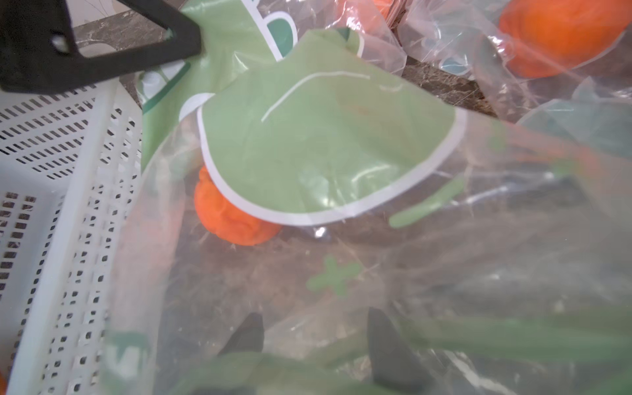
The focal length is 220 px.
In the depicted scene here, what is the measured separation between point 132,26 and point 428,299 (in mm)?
589

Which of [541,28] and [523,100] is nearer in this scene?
[541,28]

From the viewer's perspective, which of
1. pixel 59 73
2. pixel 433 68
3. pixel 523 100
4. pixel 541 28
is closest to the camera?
pixel 59 73

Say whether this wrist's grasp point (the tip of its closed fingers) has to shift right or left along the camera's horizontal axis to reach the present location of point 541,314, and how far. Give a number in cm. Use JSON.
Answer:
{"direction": "right", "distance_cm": 14.5}

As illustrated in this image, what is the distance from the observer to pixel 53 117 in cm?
21.4

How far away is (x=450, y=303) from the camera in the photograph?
6.09 inches

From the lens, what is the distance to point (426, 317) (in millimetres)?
155

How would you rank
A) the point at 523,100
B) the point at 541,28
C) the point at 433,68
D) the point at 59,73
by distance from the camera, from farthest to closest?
1. the point at 433,68
2. the point at 523,100
3. the point at 541,28
4. the point at 59,73

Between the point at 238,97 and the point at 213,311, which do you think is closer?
the point at 238,97

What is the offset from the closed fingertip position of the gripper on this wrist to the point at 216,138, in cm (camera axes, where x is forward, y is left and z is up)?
(2.7, 5.5, 8.0)

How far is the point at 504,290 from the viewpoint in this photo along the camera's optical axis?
15.0 cm

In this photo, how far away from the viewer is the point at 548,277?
0.147 meters

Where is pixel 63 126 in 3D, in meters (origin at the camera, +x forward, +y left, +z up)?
(0.222, 0.254, 0.066)

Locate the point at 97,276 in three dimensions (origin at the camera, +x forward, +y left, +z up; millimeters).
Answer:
(161, 159, -54)

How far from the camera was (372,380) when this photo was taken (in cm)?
15.1

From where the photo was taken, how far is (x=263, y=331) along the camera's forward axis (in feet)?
0.572

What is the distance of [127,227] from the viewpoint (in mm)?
195

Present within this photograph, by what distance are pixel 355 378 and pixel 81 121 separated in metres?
0.327

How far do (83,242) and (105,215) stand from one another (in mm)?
24

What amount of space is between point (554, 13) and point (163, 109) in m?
0.264

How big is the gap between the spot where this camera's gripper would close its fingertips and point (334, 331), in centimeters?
8.4

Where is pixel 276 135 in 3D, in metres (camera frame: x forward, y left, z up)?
(0.105, 0.018, 0.027)

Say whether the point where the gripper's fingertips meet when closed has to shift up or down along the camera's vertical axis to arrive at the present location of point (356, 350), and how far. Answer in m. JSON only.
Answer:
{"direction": "down", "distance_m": 0.052}

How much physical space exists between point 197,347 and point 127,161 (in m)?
0.161

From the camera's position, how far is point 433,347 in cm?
14.9

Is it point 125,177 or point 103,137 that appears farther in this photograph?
point 125,177

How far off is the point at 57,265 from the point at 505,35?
34.3 cm
